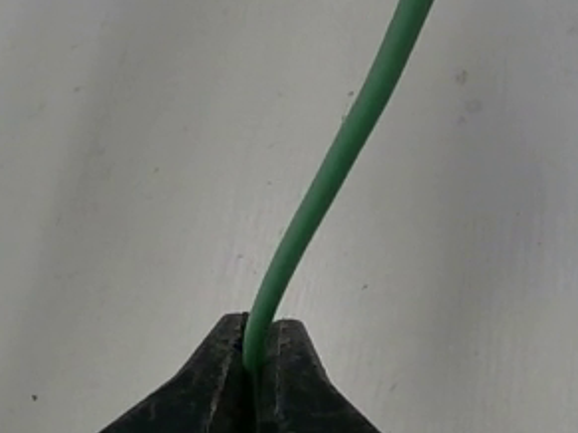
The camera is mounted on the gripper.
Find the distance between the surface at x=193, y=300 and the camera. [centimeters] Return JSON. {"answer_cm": 33.1}
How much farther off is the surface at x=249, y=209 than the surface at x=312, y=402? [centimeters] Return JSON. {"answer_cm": 23.9}
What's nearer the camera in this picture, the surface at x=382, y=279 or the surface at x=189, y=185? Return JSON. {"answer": "surface at x=382, y=279"}
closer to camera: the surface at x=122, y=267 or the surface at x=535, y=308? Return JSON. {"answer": "surface at x=535, y=308"}
